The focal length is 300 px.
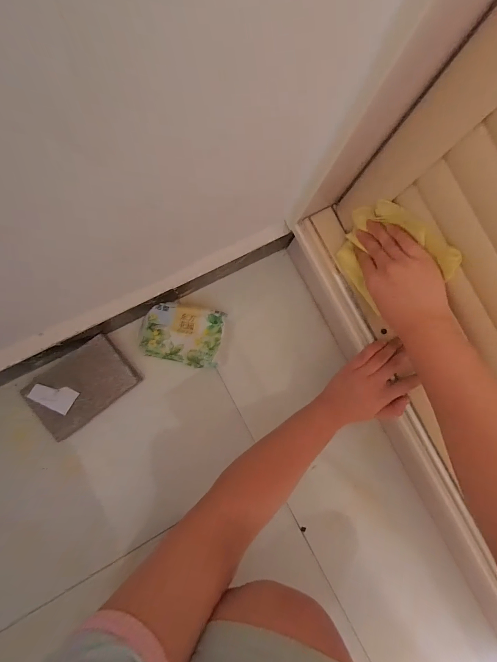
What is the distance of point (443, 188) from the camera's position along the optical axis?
288 millimetres

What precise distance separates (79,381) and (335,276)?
411 mm

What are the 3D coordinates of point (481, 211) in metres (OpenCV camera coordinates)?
(0.210, -0.108, 0.269)

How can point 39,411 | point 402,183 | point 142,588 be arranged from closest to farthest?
point 142,588 → point 402,183 → point 39,411

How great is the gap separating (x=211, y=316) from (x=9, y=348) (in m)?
0.27

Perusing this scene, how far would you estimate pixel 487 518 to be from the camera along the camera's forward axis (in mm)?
233

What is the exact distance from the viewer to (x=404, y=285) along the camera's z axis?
33.0 cm

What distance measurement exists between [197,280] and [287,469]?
29.8 cm

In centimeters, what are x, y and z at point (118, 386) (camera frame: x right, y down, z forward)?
(-19.7, 8.5, 45.2)

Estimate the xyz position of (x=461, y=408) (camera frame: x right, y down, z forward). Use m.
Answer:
(0.194, 0.071, 0.272)

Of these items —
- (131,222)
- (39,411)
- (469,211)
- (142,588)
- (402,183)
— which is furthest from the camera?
(131,222)

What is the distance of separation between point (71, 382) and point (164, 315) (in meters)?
0.17

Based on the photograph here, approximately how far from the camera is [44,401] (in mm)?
420

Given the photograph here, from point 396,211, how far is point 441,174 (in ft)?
0.21

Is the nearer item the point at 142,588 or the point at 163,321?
the point at 142,588

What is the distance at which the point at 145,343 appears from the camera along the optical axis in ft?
1.53

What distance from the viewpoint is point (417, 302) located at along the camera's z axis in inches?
12.59

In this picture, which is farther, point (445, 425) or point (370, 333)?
point (370, 333)

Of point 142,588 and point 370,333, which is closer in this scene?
point 142,588

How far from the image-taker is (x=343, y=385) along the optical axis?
42.0cm

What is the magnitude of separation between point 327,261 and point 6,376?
0.50 m

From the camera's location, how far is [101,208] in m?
0.42

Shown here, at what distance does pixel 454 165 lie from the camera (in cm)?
26.9
